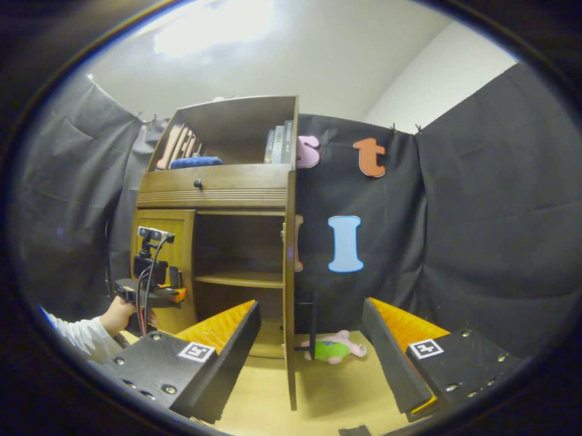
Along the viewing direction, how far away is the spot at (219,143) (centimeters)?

Approximately 105.2 cm

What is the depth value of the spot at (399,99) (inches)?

Approximately 56.2 in

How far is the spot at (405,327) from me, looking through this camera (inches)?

Approximately 3.4 in

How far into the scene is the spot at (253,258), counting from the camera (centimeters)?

Approximately 85.4 cm

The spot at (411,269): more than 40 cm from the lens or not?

Yes

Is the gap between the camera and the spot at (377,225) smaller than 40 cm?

No

